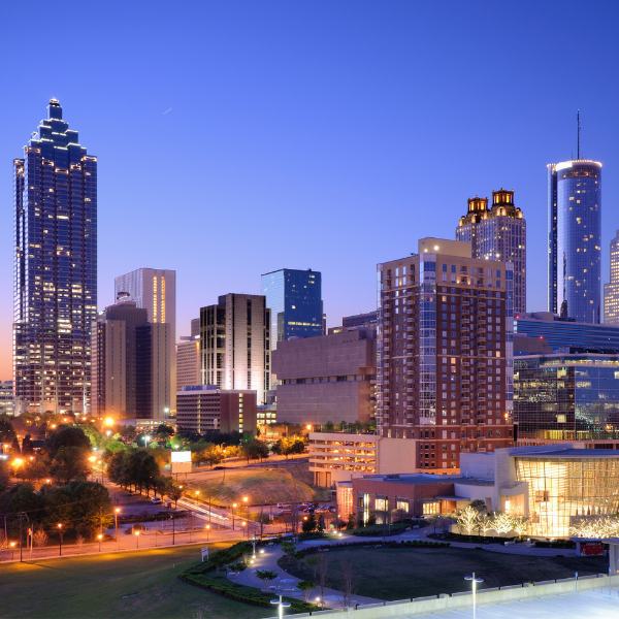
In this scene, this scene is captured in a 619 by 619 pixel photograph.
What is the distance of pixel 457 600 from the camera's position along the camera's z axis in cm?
5656

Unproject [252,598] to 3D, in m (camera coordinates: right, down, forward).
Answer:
(-5.52, 27.89, 79.06)

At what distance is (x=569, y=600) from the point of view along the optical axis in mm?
59219

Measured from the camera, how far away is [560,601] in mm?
58906

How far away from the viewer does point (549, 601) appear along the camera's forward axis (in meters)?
58.8

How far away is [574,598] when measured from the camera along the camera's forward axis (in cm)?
5975

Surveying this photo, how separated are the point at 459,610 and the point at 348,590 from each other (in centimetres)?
2576

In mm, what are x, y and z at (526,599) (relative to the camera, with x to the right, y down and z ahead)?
(15613, 20879, 58969)

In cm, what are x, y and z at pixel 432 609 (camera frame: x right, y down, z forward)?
(825, 2005, 5488)

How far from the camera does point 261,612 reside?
75812 millimetres

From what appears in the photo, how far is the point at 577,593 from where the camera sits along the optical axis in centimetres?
6116

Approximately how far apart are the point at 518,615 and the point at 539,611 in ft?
6.39

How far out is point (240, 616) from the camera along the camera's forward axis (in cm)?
7538

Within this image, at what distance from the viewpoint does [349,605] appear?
2980 inches
